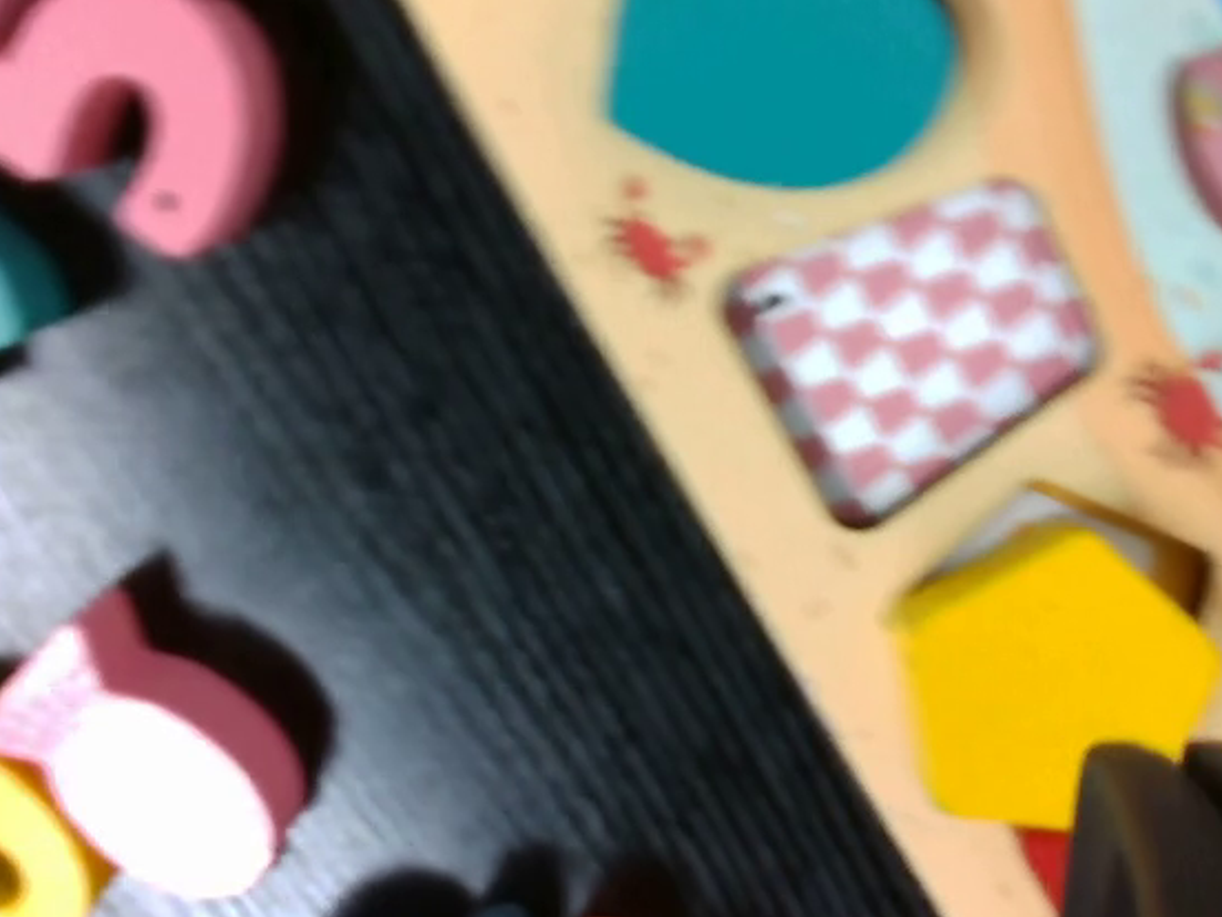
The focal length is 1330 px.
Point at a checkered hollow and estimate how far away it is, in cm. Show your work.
Pixel: (917, 348)
Opposite edges: (780, 413), (1064, 257)
Size in pixels = sqrt((1064 - 780)**2 + (413 - 257)**2) = 324 px
Real size ~ 3.5 cm
Depth = focal length * real size / size in pixels = 1330 * 3.5 / 324 = 14.4 cm
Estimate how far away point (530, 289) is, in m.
0.152
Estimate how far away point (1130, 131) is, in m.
0.140
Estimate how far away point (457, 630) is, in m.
0.167
